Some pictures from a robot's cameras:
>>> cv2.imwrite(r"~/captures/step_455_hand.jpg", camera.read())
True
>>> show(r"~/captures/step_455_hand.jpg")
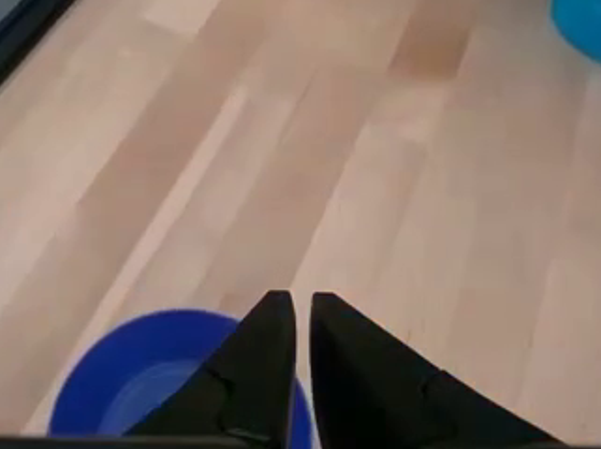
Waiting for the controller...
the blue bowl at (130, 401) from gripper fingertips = 236 millimetres.
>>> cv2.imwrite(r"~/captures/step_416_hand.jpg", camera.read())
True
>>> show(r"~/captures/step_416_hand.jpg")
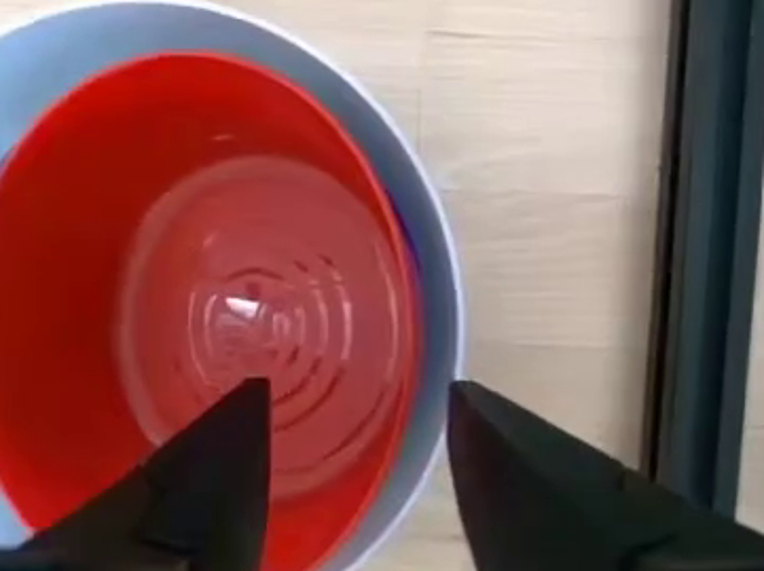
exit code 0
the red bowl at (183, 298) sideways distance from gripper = 48 millimetres left.
